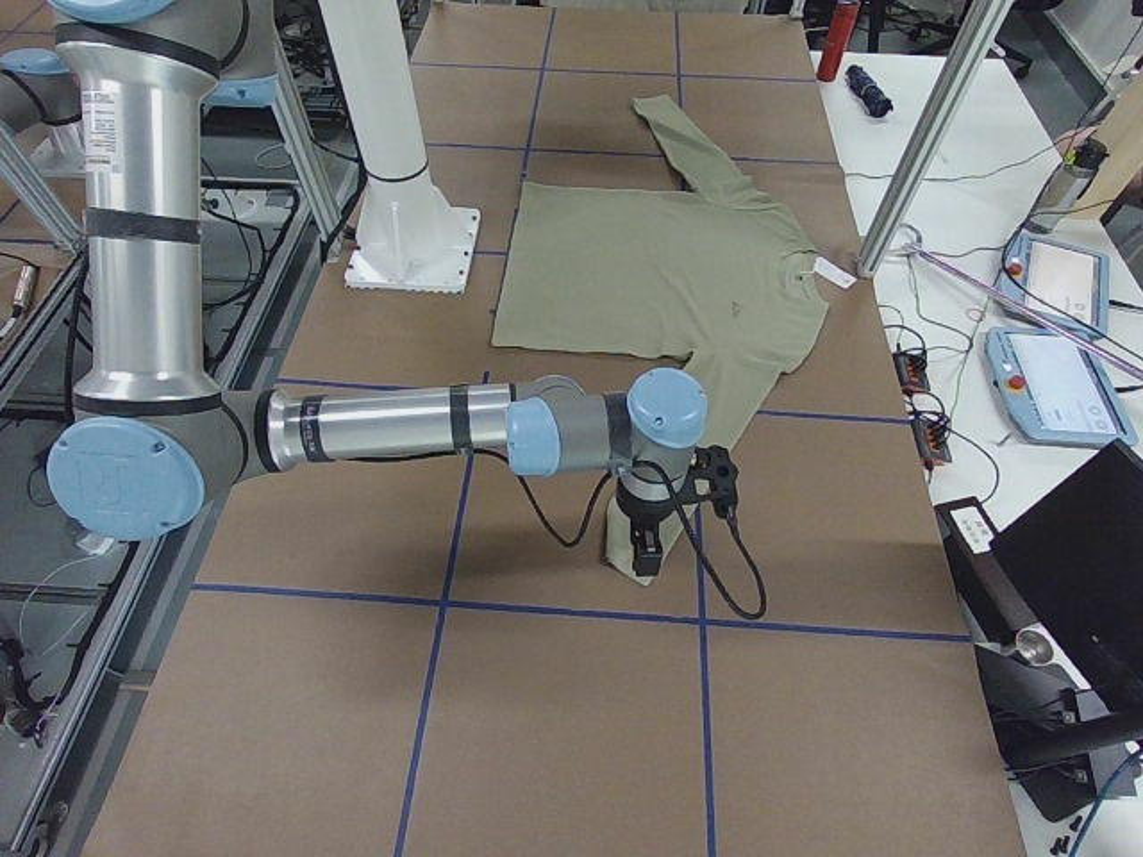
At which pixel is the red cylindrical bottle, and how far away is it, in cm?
(842, 27), 197.8 cm
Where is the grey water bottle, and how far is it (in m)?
(1070, 181), 1.569 m
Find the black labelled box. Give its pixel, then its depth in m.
(997, 615), 1.065 m
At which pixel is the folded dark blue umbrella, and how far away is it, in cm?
(861, 84), 204.0 cm
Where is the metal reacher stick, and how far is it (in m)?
(1018, 304), 1.503 m
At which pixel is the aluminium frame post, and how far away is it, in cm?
(979, 29), 102.0 cm
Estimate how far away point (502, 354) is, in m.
1.31
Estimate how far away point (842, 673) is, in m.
0.96
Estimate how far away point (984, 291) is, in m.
1.55
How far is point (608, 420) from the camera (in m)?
0.63
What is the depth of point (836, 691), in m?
0.95
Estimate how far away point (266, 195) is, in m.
2.77
